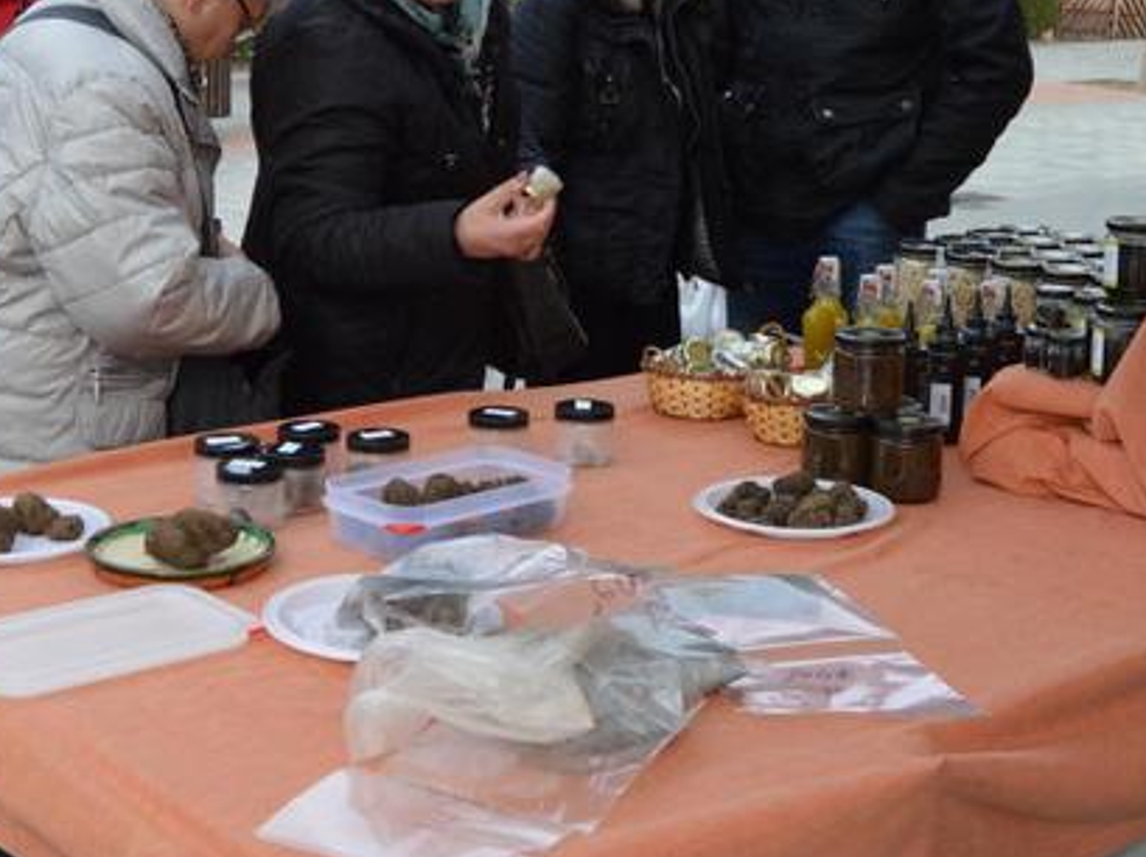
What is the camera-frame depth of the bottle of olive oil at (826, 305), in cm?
283.2
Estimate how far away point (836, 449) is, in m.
2.459
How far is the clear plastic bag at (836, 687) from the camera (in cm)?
179.4
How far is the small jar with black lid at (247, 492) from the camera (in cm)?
226.4
